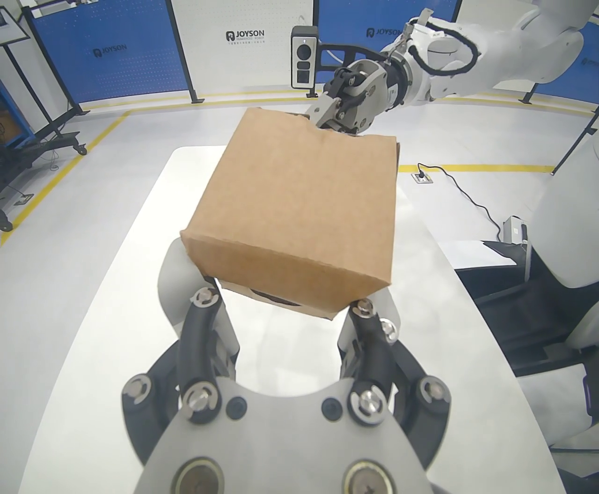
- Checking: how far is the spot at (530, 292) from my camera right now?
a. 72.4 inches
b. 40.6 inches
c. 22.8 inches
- c
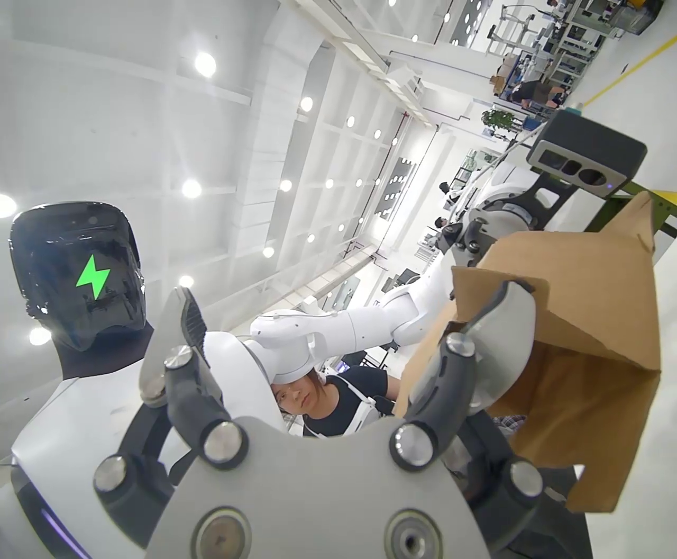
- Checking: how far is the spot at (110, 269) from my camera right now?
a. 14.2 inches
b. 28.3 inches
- a
